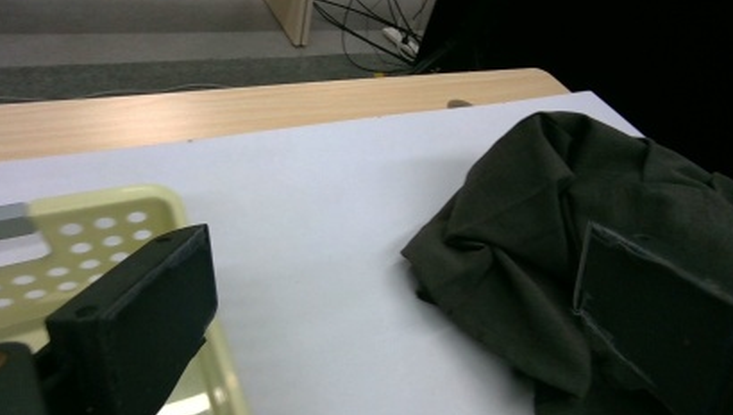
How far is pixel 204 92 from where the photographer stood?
425mm

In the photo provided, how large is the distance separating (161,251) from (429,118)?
1.369ft

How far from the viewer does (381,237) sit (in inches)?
13.07

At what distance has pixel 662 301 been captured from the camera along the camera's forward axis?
0.068m

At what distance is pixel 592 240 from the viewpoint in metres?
0.085

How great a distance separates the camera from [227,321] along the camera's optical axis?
0.255 metres

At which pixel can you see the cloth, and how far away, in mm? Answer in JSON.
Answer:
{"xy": [560, 217], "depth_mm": 273}

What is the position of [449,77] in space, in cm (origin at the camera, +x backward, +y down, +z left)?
(-58.3, -19.4, -12.5)

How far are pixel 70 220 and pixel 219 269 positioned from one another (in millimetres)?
100

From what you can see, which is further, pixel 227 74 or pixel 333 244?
pixel 227 74

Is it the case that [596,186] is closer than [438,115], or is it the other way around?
[596,186]

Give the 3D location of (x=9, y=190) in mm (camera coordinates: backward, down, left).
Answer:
(-276, -12, 257)

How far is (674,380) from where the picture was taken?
0.066 m

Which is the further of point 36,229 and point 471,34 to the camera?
point 471,34

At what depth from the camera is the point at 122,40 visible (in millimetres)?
1469

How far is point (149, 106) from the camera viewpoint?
0.390 meters

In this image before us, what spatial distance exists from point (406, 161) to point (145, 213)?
25.6 cm

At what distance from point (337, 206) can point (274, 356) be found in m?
0.138
